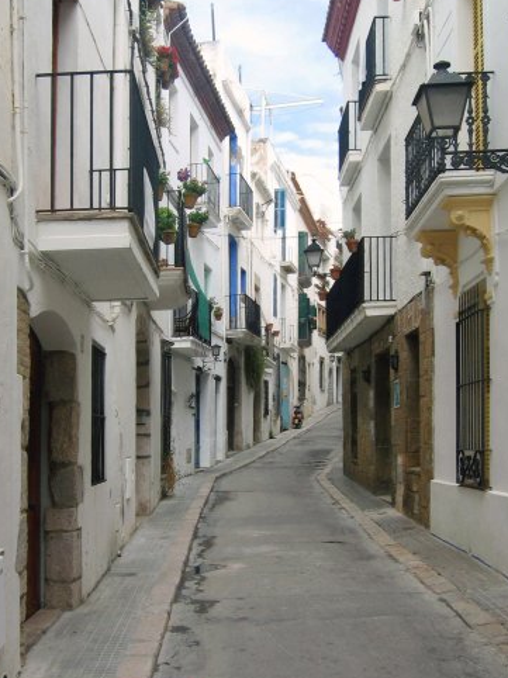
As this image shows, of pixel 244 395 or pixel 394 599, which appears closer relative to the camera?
pixel 394 599

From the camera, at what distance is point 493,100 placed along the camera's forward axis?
831 cm

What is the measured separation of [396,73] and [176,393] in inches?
344

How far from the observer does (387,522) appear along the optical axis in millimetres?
11786

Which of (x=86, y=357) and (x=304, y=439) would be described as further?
(x=304, y=439)

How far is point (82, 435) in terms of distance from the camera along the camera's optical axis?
7607mm

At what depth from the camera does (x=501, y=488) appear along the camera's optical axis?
8.06m

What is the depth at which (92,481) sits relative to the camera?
812 centimetres

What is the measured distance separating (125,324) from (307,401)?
34.6 m

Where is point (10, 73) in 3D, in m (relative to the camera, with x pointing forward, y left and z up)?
(5.31, 1.36, 1.48)

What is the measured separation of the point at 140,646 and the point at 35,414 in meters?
2.05

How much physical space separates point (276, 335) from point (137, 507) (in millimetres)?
21491

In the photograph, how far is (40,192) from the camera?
6.29 metres

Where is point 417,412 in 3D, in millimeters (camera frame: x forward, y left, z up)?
(12543, -2143, -970)

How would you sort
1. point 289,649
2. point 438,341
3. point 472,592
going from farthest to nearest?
point 438,341, point 472,592, point 289,649

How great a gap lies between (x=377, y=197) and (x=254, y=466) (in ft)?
30.8

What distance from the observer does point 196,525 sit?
1204 cm

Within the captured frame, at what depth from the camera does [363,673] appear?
18.2 ft

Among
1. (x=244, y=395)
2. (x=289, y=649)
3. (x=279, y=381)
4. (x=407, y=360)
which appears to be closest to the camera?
(x=289, y=649)

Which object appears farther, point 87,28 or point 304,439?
point 304,439

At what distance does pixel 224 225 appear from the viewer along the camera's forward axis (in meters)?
24.7

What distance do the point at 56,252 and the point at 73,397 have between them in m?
1.50

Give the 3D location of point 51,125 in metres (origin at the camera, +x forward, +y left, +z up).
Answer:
(6.76, 1.44, 1.51)
